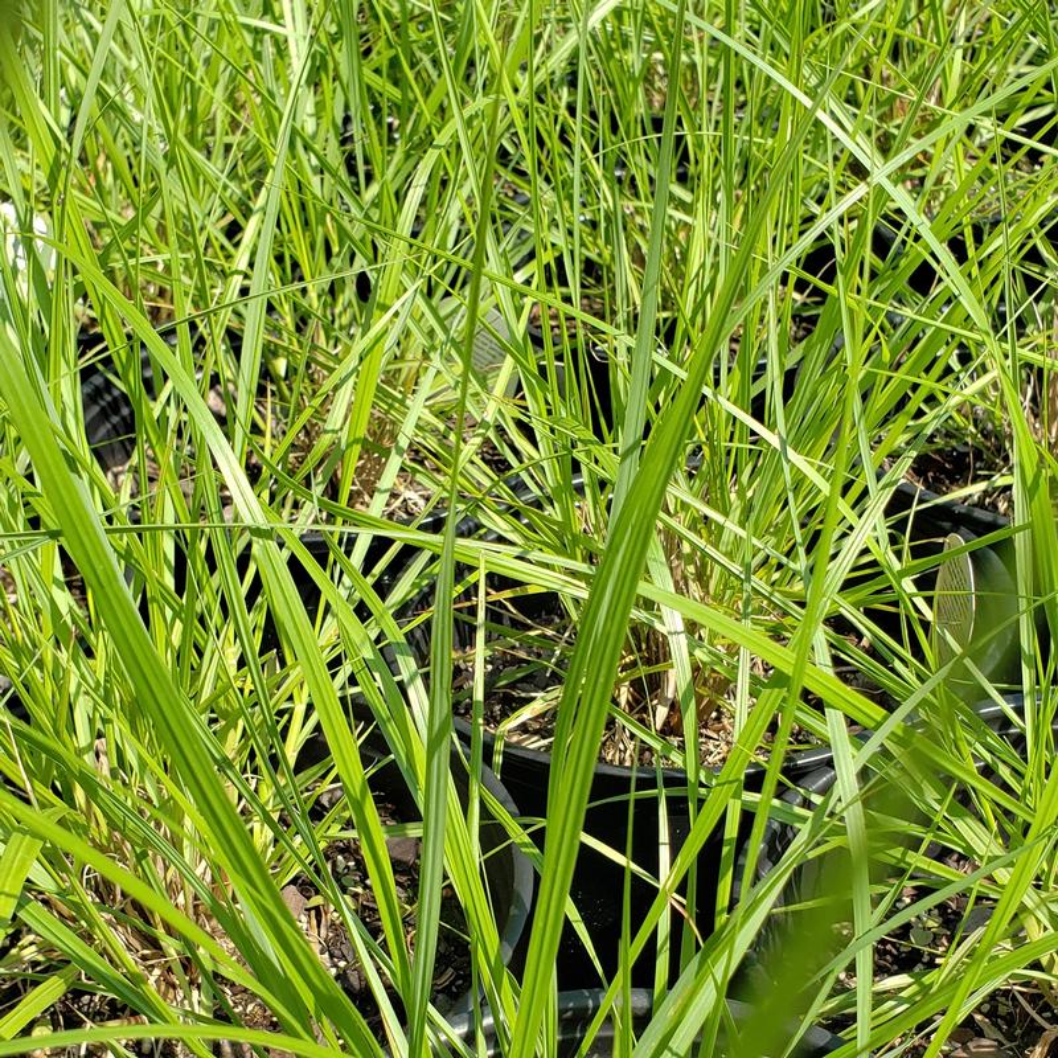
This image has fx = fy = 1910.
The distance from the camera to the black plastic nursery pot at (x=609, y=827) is 71.8 centimetres.
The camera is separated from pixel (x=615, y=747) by 72.6 centimetres.
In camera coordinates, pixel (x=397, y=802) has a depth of 72.4 centimetres.
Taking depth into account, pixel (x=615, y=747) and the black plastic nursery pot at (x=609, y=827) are 3.0 centimetres apart.
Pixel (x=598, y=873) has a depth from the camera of 72.8 centimetres.
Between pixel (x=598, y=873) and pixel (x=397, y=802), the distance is 8.1 centimetres.
